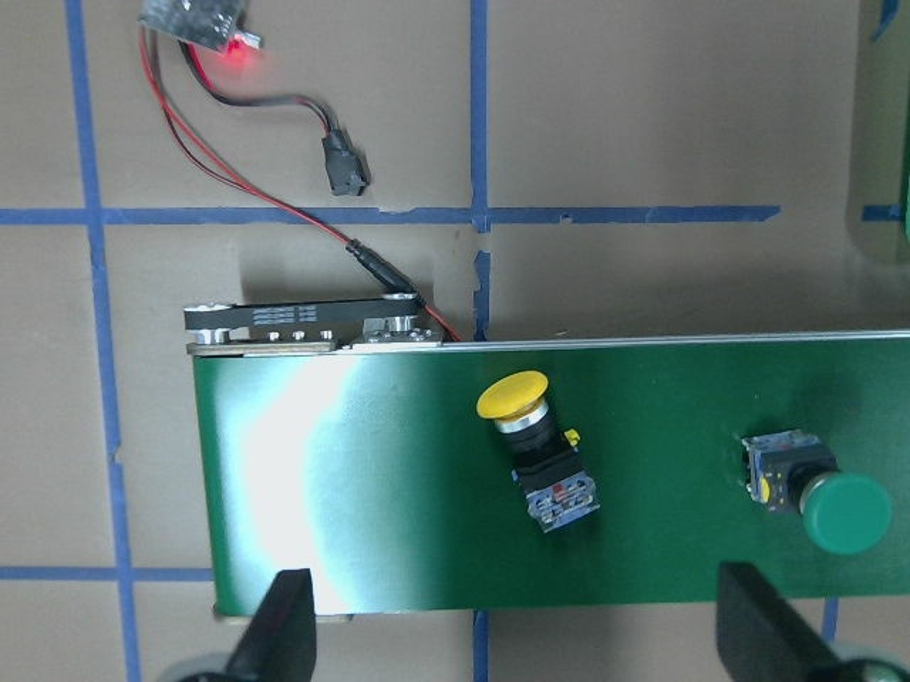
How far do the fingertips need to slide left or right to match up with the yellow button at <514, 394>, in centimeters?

Right 1.5 centimeters

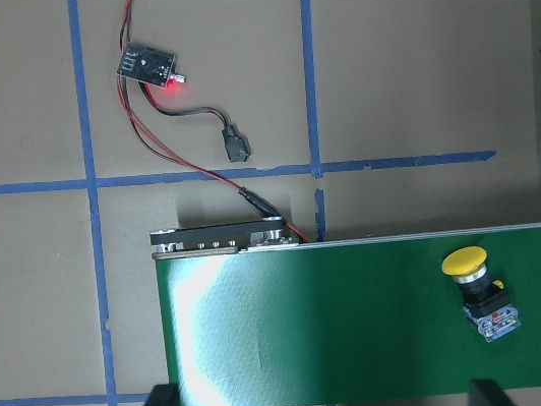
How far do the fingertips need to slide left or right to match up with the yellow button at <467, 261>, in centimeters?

Right 14.7 centimeters

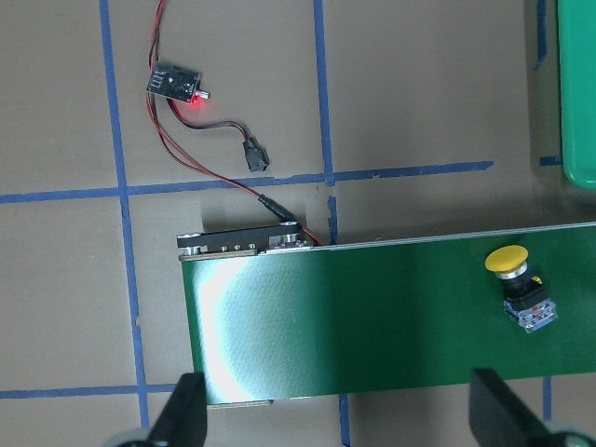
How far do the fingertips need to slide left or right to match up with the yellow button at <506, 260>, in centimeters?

Right 18.5 centimeters

